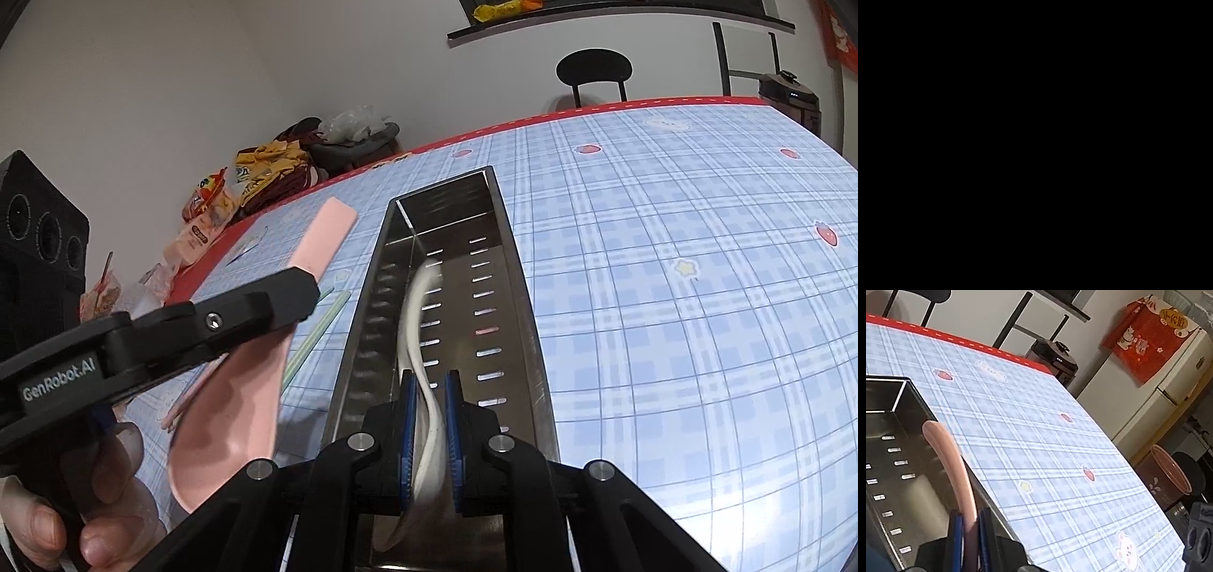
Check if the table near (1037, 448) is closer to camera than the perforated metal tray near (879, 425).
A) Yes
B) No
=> B
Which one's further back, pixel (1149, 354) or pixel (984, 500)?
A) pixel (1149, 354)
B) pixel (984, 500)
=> A
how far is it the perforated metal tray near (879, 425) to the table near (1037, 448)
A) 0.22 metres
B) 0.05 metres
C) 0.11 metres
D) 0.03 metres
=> A
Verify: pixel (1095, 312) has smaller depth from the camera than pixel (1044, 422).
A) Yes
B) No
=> B
